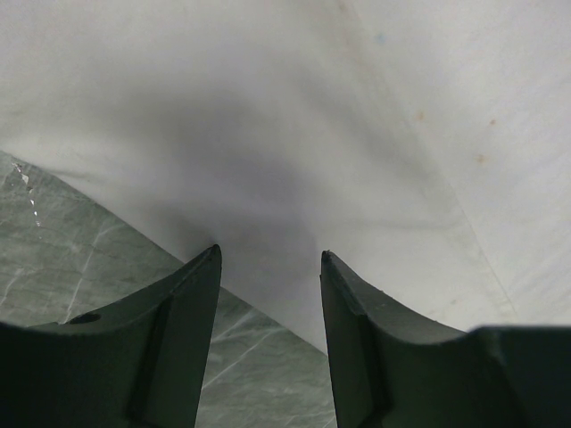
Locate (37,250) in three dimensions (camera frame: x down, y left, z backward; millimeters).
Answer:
(13, 94, -132)

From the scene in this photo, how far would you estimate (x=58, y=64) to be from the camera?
4.34 inches

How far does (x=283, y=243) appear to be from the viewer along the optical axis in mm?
167

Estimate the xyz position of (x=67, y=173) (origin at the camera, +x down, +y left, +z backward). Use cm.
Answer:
(-1.5, 7.8, -12.4)

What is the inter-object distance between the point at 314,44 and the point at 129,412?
0.130 m

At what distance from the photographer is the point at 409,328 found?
0.234ft

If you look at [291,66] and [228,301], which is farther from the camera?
[228,301]

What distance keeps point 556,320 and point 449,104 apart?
0.237 metres

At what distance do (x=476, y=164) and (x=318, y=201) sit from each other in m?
0.092

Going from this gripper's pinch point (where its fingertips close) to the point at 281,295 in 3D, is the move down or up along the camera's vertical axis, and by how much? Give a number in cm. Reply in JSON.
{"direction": "down", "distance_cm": 2.3}

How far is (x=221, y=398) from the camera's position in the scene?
0.653 feet

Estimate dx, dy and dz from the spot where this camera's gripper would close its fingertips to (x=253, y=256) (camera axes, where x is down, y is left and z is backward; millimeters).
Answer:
(1, 8, -15)

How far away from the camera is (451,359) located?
1.60 inches

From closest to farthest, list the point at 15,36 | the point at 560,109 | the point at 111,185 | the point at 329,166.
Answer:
1. the point at 15,36
2. the point at 111,185
3. the point at 329,166
4. the point at 560,109

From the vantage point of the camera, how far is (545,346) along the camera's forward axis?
0.032 meters

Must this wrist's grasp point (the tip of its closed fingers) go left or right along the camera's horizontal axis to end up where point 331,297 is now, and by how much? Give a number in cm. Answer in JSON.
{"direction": "right", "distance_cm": 2.2}

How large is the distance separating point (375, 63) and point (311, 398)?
0.200 meters

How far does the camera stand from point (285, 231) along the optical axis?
164 mm

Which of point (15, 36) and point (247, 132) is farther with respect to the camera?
point (247, 132)

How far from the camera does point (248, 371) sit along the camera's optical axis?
0.196 m

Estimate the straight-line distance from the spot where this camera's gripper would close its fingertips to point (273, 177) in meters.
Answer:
0.034

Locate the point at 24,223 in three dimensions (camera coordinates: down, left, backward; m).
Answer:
(0.003, 0.095, -0.127)

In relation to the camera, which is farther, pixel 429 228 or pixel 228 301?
pixel 429 228

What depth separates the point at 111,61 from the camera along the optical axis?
114 mm

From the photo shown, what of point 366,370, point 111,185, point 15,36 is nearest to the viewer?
point 366,370

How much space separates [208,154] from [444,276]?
164 mm

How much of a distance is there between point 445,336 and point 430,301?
172 mm
